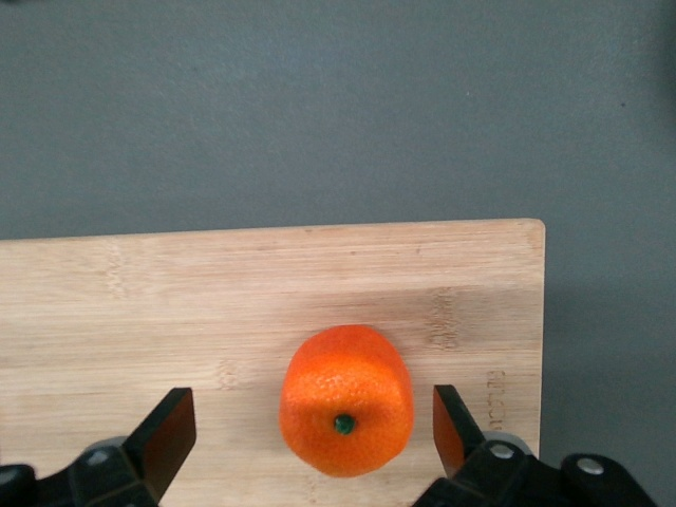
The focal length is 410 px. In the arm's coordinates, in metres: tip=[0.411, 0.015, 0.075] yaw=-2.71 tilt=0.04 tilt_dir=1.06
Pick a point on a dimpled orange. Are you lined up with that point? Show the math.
Dimpled orange: pixel (346, 401)
Where the gripper would land: (319, 394)
Error right in the picture ≈ 0.013 m
Error up in the picture ≈ -0.004 m
Picture right, in the arm's axes = (cos(yaw), sin(yaw)) = (cos(-2.71), sin(-2.71)) = (-0.908, -0.418)
Picture up, in the arm's axes = (-sin(yaw), cos(yaw)) = (0.418, -0.908)
Move = error right · picture right + error up · picture up = 0.013 · (-0.908, -0.418) + (-0.004) · (0.418, -0.908) = (-0.013, -0.002) m
Goal = tip + move = (0.411, 0.015) + (-0.013, -0.002) = (0.398, 0.013) m
Distance to move = √((-0.013)² + (-0.002)²) = 0.013 m
Lined up (within 0.02 m)? 0.013 < 0.02, so yes
